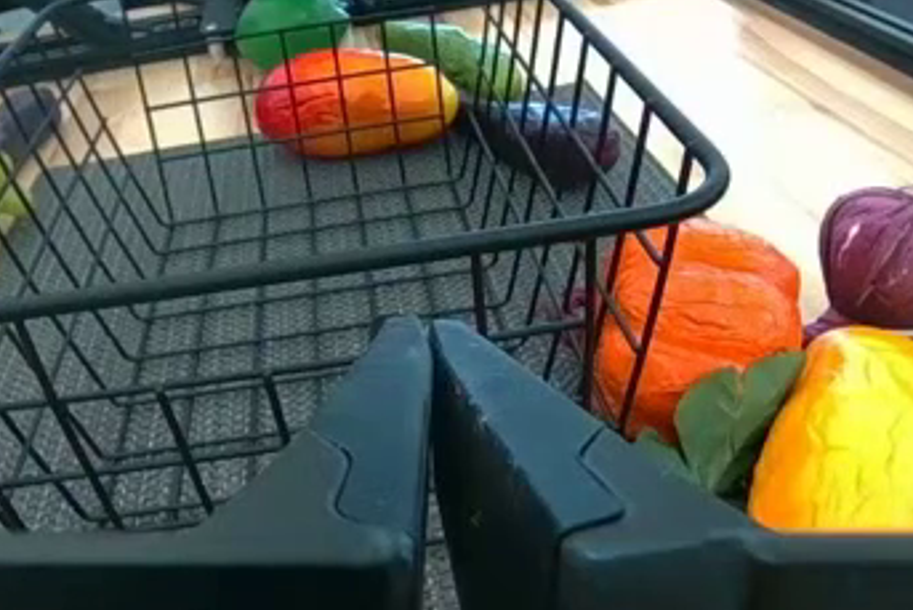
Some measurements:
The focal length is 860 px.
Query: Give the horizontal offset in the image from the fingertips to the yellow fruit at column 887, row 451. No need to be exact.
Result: Right: 5 inches.
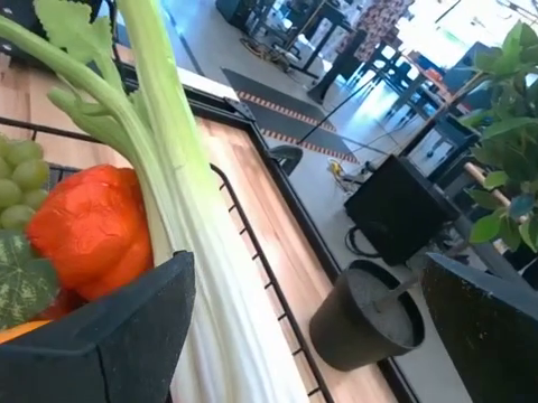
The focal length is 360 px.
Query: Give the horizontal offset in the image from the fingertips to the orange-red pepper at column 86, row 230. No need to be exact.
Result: Left: 4 inches.
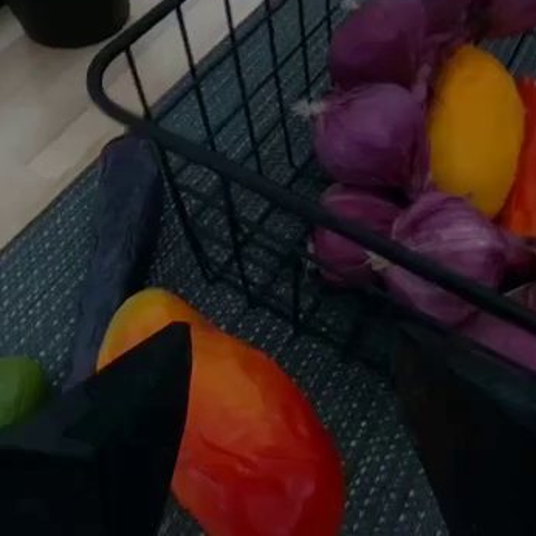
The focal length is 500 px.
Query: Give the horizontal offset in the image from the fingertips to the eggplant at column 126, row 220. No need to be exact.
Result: Left: 3 inches.
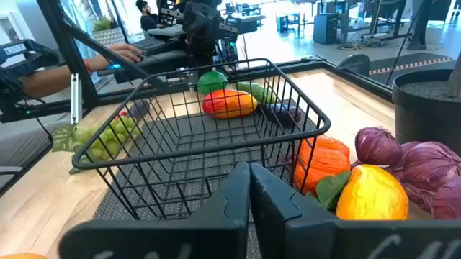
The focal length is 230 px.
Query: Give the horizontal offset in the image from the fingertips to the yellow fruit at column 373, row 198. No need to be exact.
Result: Right: 5 inches.
